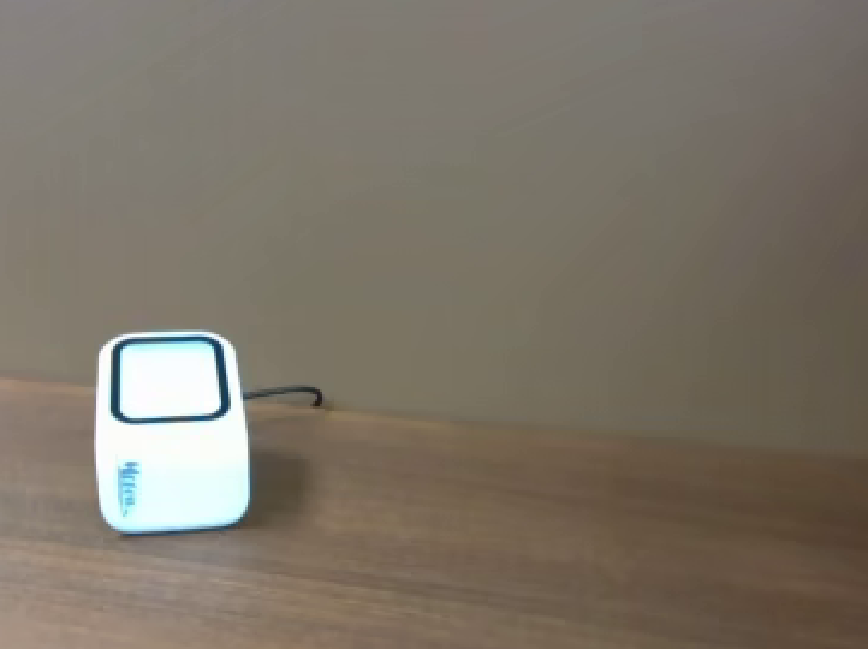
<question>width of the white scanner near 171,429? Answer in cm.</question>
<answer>8.8</answer>
